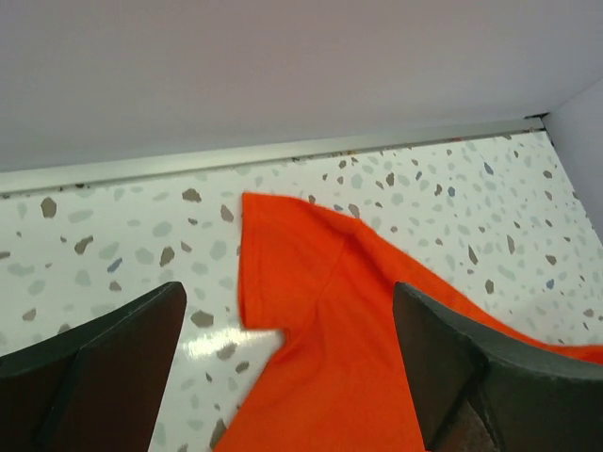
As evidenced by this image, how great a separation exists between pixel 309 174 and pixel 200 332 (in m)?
0.214

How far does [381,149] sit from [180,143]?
0.253m

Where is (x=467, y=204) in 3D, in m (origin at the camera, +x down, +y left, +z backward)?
(-0.033, -0.221, -0.505)

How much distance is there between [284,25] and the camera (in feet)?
0.918

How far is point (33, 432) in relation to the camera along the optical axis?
0.065 meters

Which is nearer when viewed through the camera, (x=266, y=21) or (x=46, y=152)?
(x=266, y=21)

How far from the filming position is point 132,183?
0.368 m

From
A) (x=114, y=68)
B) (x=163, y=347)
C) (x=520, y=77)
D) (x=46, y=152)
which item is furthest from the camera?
(x=520, y=77)

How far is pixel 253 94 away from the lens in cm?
34.9

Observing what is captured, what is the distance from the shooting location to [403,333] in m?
0.133

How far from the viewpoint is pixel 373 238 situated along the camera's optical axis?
424mm

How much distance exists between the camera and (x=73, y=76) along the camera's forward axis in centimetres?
26.7

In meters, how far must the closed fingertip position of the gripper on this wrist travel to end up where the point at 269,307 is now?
0.228

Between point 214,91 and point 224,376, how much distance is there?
0.260 meters

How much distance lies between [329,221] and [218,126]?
0.156 m

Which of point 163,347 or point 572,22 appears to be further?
point 572,22

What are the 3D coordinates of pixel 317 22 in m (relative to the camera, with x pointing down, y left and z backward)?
(-0.163, -0.007, -0.287)

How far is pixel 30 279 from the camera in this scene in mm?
314

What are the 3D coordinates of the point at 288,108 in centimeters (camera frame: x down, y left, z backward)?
(-12.7, 2.0, -38.7)

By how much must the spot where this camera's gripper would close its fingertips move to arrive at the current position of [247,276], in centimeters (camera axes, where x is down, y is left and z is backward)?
(2.3, 5.3, -22.3)

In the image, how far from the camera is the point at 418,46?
1.159 feet

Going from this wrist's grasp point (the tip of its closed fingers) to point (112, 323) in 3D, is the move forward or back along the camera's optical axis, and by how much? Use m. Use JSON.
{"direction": "back", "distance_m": 0.050}

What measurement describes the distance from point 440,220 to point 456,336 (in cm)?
41.7

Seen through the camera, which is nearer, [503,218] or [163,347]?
[163,347]

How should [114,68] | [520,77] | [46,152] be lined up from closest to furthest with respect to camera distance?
[114,68], [46,152], [520,77]

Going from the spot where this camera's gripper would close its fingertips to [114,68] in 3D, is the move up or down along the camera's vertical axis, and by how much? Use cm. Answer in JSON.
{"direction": "up", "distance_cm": 14.4}
